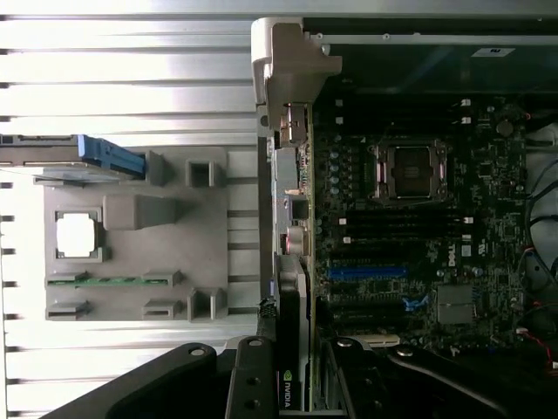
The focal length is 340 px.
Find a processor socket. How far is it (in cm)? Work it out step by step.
Pixel: (410, 165)
Opposite edges: (377, 171), (445, 171)
Size in pixels = 445 − 377 = 68 px
Actual size ≈ 8.3 cm
Depth = focal length × actual size / size in pixels = 340 × 8.3 / 68 = 41.5 cm
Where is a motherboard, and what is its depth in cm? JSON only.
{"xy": [417, 188], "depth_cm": 40.3}
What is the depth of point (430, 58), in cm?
29.6
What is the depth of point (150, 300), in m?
0.41
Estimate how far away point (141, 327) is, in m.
0.42
